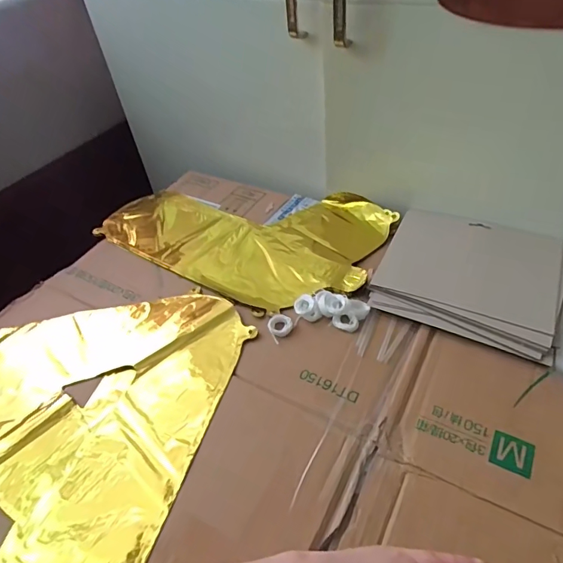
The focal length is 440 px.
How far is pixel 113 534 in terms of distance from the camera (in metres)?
0.363

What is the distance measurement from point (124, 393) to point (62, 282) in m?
0.225

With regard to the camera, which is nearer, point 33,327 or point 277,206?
point 33,327

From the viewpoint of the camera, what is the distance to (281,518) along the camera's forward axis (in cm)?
36.2

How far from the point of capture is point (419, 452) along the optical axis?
390 millimetres

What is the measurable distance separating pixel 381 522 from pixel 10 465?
343 mm

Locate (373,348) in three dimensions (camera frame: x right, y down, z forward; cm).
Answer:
(10.0, 7.3, 47.3)

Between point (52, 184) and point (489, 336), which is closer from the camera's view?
point (489, 336)

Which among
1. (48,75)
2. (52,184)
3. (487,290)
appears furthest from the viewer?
(48,75)

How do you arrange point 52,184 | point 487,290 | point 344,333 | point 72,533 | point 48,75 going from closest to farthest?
point 72,533, point 344,333, point 487,290, point 52,184, point 48,75

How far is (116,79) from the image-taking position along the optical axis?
857 mm

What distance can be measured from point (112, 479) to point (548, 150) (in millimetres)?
731

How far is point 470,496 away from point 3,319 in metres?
0.572

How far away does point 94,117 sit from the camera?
1.345 meters

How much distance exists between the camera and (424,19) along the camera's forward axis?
62.6 cm

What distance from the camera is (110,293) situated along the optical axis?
0.574 meters

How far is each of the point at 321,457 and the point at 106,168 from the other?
93.0cm

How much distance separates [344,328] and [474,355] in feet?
0.454

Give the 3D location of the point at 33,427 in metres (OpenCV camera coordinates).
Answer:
(-0.253, 0.148, 0.445)

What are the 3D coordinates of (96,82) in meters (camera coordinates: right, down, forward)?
(-0.540, -0.582, 1.278)

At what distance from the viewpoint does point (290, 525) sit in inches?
14.09

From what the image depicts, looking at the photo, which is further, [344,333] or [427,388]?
[344,333]

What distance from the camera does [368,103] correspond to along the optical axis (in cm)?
65.7
